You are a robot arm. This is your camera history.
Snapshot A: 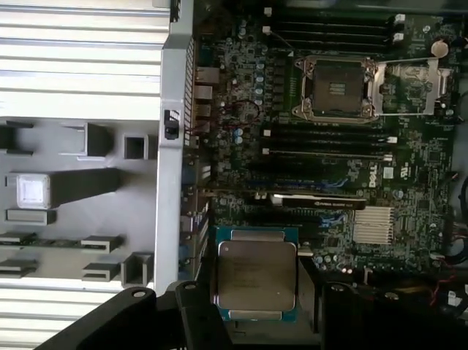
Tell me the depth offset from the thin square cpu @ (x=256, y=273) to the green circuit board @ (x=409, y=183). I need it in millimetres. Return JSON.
{"result_mm": 189}

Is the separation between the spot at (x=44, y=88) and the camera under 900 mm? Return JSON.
{"result": true}

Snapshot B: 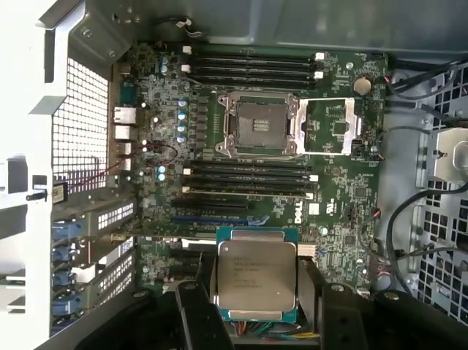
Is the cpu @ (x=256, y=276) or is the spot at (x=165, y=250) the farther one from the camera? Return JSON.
{"result": "spot at (x=165, y=250)"}

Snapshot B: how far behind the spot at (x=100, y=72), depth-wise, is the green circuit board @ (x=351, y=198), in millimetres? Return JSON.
{"result_mm": 64}

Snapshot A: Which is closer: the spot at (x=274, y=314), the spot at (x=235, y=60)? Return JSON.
{"result": "spot at (x=274, y=314)"}

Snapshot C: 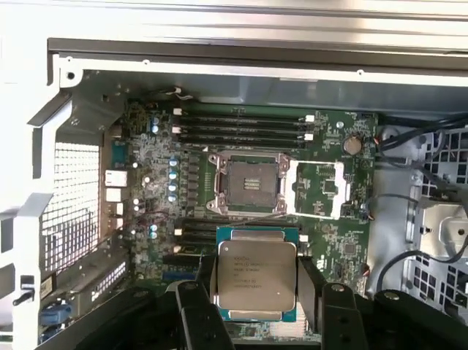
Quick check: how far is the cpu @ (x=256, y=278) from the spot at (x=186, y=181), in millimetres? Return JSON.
{"result_mm": 201}

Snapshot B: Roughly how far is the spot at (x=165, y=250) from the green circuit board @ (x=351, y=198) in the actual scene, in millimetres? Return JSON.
{"result_mm": 232}

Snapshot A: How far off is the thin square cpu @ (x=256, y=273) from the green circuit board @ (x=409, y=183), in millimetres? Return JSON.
{"result_mm": 278}

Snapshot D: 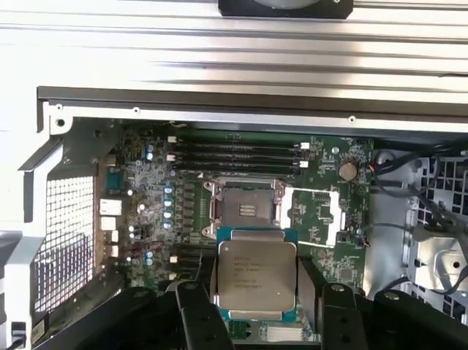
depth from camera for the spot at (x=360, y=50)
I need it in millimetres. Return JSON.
{"result_mm": 178}

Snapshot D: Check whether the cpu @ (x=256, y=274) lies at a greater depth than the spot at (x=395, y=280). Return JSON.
{"result": false}

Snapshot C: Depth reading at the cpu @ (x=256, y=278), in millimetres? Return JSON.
{"result_mm": 158}

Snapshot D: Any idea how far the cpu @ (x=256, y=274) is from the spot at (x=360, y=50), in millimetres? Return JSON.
{"result_mm": 150}

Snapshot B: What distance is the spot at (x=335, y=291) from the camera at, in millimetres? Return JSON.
{"result_mm": 108}

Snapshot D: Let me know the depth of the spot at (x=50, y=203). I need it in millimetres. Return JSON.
{"result_mm": 233}

